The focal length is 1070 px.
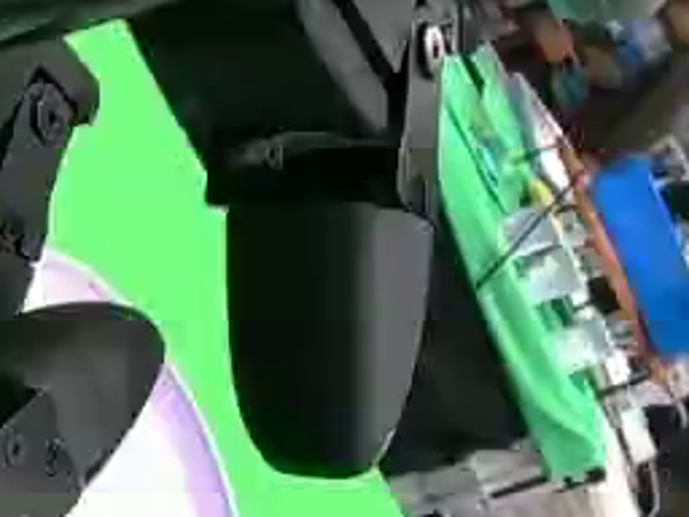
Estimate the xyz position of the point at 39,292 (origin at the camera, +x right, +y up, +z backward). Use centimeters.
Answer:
(-11.6, -1.3, -39.7)

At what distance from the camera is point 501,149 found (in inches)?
56.69

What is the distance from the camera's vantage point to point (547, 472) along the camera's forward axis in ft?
4.283

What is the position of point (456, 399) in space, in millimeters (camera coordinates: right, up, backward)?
(132, -169, -1285)

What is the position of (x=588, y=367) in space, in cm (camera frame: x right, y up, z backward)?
(30.1, -13.5, -133.7)

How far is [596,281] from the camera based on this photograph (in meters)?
1.265

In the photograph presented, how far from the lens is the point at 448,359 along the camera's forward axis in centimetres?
125.8

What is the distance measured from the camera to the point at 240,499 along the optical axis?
0.525 m

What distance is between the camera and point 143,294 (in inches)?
20.44

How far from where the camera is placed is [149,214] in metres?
0.566

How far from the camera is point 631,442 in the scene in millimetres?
1594

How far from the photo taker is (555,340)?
1.285 meters
